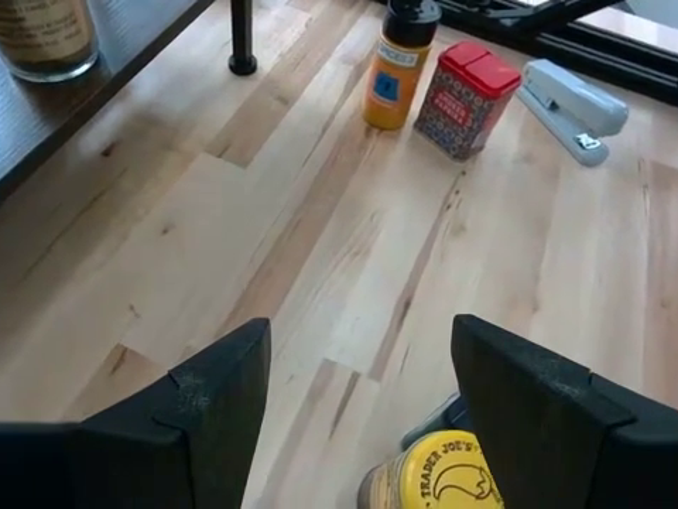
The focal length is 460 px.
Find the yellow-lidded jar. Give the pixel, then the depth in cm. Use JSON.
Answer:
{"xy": [447, 474], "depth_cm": 18.8}

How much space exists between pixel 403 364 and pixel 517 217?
7.33 inches

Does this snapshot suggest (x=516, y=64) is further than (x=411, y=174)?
Yes

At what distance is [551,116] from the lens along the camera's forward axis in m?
0.50

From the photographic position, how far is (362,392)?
31.2 cm

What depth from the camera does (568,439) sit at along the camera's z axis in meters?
0.07

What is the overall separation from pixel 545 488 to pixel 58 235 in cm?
36.9

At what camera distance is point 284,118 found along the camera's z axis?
0.45m

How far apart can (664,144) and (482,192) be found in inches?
9.62

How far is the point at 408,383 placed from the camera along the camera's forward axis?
32.0cm

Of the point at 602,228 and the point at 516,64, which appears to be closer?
the point at 602,228

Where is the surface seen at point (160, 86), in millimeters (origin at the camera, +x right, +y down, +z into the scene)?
(-178, -166, 444)

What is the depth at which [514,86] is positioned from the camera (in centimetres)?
39.8

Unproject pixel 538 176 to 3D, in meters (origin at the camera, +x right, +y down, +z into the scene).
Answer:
(0.194, -0.076, 0.456)

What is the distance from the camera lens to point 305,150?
0.43 metres

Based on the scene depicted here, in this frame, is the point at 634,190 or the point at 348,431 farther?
the point at 634,190

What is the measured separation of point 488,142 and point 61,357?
422mm

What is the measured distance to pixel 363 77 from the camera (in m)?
0.50
